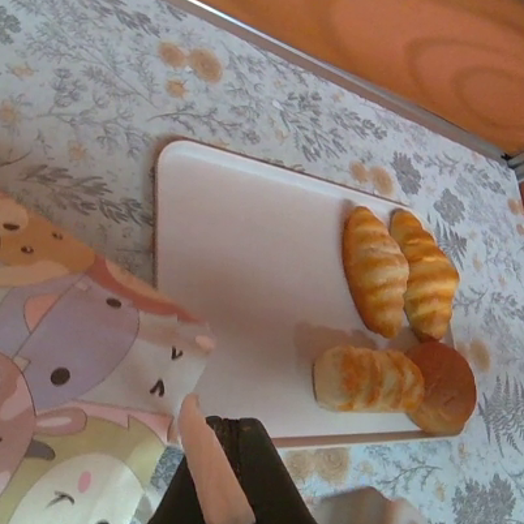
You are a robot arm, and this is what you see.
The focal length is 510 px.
- If this photo were mirrored side-to-side, on which side of centre would the brown bun be: left or right?
= left
- Which side edge, left or right, would the pale roll leave the frame through if it took the longest horizontal path out?
= left
